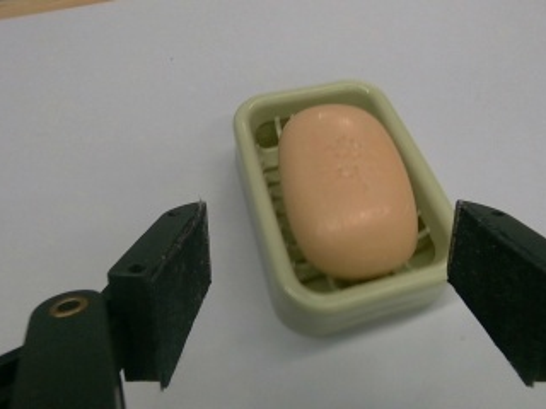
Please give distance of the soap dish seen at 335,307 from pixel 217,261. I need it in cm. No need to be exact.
Straight line: 7 cm.
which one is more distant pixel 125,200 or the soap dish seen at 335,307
It's pixel 125,200.
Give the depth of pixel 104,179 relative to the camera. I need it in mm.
214 mm, roughly.
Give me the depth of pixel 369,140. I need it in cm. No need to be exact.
17 cm, roughly.
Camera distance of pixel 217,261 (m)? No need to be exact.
Roughly 0.19 m from the viewpoint.
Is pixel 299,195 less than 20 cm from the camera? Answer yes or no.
yes
